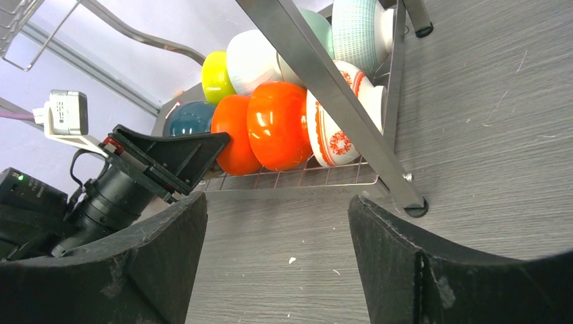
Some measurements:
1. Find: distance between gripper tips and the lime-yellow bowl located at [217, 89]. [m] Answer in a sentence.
The distance from the fingertips to the lime-yellow bowl located at [217, 89] is 0.345 metres.
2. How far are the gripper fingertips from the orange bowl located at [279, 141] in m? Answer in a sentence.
Measured from the fingertips, the orange bowl located at [279, 141] is 0.171 metres away.
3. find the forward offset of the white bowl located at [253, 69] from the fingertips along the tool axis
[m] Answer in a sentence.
The white bowl located at [253, 69] lies ahead of the gripper tips, along the gripper axis, by 0.278 metres.
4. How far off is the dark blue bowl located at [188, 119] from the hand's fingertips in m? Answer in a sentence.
From the fingertips, the distance to the dark blue bowl located at [188, 119] comes to 0.294 metres.
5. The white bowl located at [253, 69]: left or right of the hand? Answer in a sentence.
To bring the tool in line with the white bowl located at [253, 69], nudge it left.
